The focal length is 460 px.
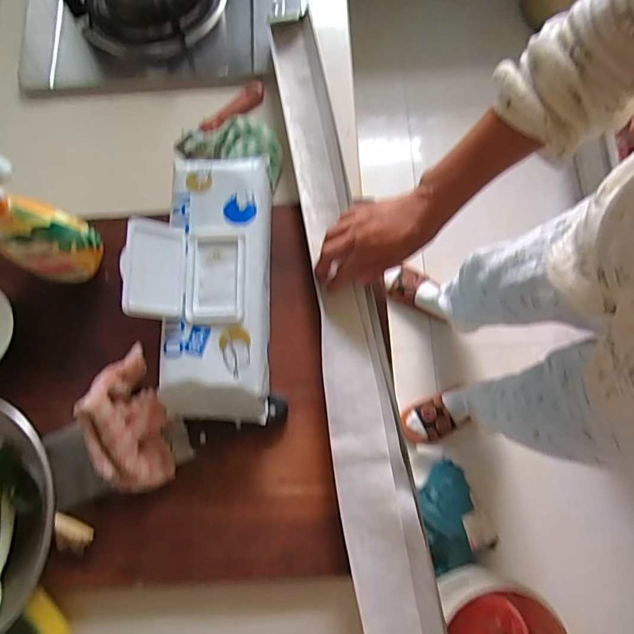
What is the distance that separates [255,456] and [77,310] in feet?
0.947

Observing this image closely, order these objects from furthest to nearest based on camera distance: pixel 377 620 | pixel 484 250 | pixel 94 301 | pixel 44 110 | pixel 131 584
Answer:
pixel 484 250, pixel 44 110, pixel 94 301, pixel 131 584, pixel 377 620

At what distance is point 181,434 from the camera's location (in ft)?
1.663

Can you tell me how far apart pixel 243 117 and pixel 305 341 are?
32.9cm

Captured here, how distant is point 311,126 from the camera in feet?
1.982

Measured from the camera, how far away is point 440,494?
1.129 metres

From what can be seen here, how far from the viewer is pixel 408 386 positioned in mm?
1318

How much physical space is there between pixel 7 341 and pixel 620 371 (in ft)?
2.153

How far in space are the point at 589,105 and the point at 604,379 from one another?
0.262 meters

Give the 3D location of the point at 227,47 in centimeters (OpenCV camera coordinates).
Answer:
(-12.9, -39.1, 66.2)

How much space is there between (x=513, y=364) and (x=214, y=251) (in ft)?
3.495

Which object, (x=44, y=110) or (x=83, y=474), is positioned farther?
(x=44, y=110)

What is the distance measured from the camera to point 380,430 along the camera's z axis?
0.487 metres

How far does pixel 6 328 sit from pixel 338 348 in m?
0.389

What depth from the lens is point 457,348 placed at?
1322 millimetres

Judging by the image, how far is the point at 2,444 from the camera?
0.483 meters

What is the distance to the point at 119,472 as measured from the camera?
0.482 m

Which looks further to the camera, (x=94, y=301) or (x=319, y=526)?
(x=94, y=301)

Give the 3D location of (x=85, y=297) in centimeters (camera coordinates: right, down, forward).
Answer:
(-29.0, -2.4, 57.1)

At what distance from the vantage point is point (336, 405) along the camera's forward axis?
1.613 ft

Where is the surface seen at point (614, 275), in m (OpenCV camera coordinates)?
(0.265, -0.037, 0.407)

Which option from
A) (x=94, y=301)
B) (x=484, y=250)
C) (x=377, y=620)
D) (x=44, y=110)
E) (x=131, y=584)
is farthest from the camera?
(x=484, y=250)

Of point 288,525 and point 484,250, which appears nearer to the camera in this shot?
point 288,525
